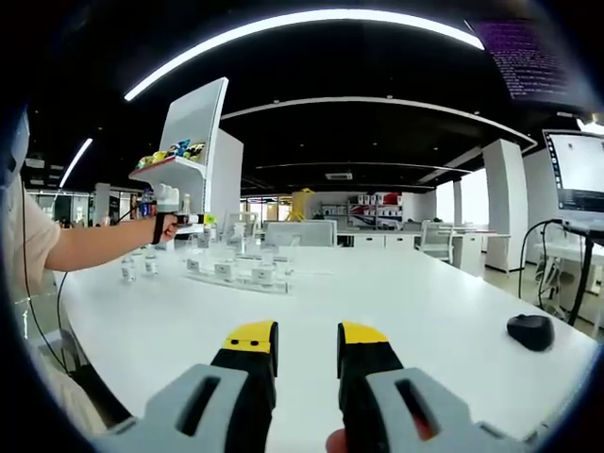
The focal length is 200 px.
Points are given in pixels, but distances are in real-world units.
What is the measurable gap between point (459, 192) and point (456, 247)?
3920 mm

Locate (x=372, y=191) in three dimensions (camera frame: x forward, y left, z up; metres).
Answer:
(5.556, -1.832, 1.063)

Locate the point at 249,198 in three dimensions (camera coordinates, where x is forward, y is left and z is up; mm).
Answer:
(5613, 1757, 844)

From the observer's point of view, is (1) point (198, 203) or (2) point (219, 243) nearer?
(2) point (219, 243)

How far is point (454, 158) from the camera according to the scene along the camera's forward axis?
4002 mm

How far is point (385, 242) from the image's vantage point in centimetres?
240.4

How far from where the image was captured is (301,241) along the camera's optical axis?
1334mm

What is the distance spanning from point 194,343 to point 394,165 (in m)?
5.666

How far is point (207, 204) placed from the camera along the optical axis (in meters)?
1.233

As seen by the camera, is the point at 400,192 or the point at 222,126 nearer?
the point at 222,126

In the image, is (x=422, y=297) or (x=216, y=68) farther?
(x=216, y=68)

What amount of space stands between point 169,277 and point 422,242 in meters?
2.590

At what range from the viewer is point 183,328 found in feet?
0.762

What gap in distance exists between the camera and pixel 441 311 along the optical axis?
28.8 centimetres

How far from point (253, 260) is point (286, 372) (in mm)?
332

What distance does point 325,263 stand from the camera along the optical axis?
0.763 metres

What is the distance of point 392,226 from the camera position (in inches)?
214.61

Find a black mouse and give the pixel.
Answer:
[530, 330]
